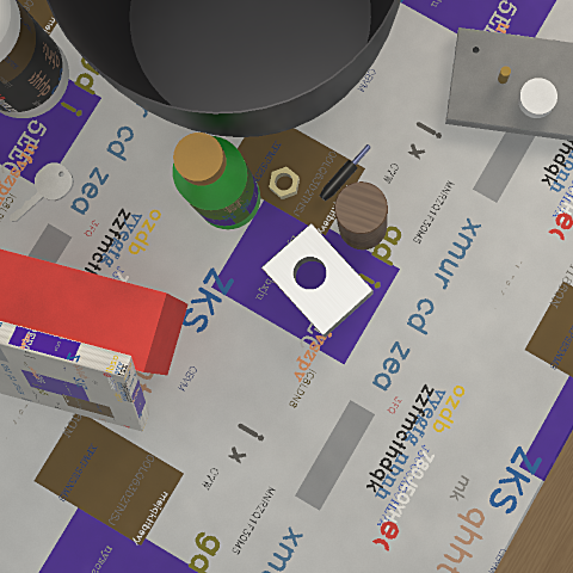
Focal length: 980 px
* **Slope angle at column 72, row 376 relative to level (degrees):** 68 degrees
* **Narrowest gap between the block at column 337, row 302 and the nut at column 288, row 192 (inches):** 1.1 inches
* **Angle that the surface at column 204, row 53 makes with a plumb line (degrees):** 90 degrees
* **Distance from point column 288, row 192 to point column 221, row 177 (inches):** 3.9 inches
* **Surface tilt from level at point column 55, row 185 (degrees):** 0 degrees
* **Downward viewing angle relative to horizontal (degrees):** 81 degrees
